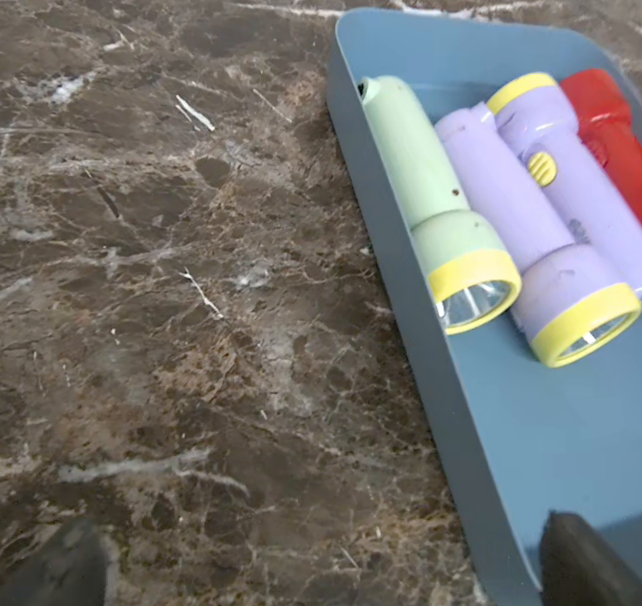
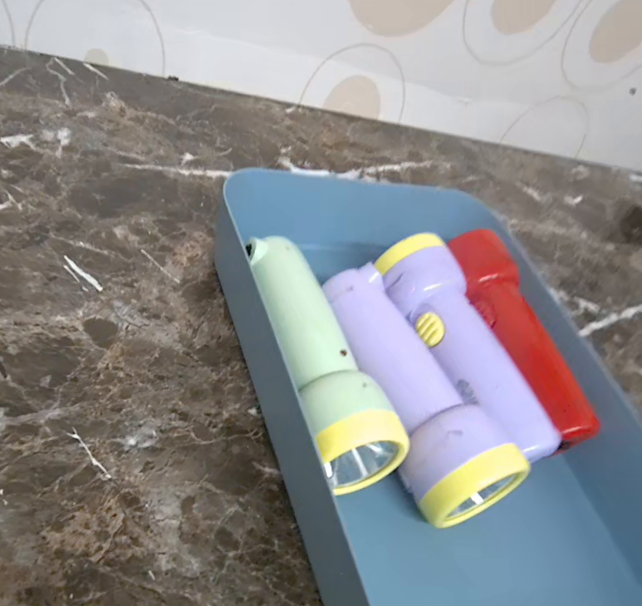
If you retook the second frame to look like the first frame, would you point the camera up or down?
Down.

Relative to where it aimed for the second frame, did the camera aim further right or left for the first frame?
Left.

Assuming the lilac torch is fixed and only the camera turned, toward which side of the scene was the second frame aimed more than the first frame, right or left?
Right.

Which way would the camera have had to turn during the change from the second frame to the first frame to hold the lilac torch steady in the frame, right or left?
Right.

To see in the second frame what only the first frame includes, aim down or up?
Down.

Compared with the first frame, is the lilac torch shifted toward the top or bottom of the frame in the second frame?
Bottom.

